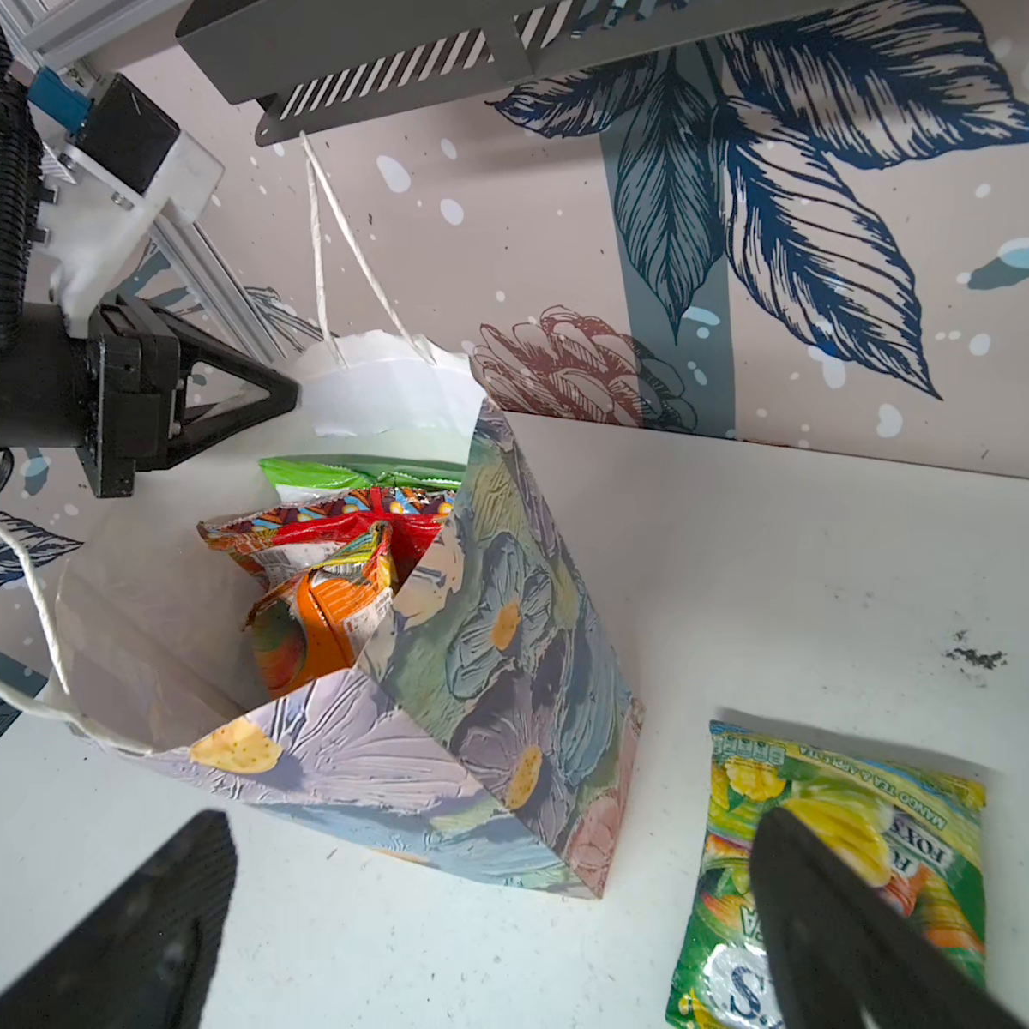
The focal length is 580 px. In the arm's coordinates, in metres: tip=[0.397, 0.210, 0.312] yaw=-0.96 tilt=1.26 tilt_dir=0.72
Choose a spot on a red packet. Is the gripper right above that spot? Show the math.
Red packet: at (402, 529)
Where the gripper would land: (680, 1026)
Gap right in the image ≈ -0.078 m
Gap up in the image ≈ 0.161 m
Image right, in the arm's axes = (cos(yaw), sin(yaw)) = (cos(-0.96), sin(-0.96)) = (0.574, -0.819)
Image up, in the arm's axes = (-sin(yaw), cos(yaw)) = (0.819, 0.574)
Move = gap right * image right + gap up * image up = -0.078 * (0.574, -0.819) + 0.161 * (0.819, 0.574) = (0.087, 0.156) m
Goal = tip + move = (0.397, 0.210) + (0.087, 0.156) = (0.484, 0.366) m
Distance to move = sqrt(0.087^2 + 0.156^2) = 0.179 m
Lined up (within 0.02 m)? 0.179 >= 0.02, so no
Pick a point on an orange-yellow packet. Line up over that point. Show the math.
Orange-yellow packet: at (315, 624)
Where the gripper would land: (680, 1026)
Gap right in the image ≈ -0.140 m
Gap up in the image ≈ 0.141 m
Image right, in the arm's axes = (cos(yaw), sin(yaw)) = (cos(-0.96), sin(-0.96)) = (0.574, -0.819)
Image up, in the arm's axes = (-sin(yaw), cos(yaw)) = (0.819, 0.574)
Move = gap right * image right + gap up * image up = -0.140 * (0.574, -0.819) + 0.141 * (0.819, 0.574) = (0.035, 0.196) m
Goal = tip + move = (0.397, 0.210) + (0.035, 0.196) = (0.432, 0.406) m
Distance to move = sqrt(0.035^2 + 0.196^2) = 0.199 m
Already lined up (within 0.02 m)? 0.199 >= 0.02, so no
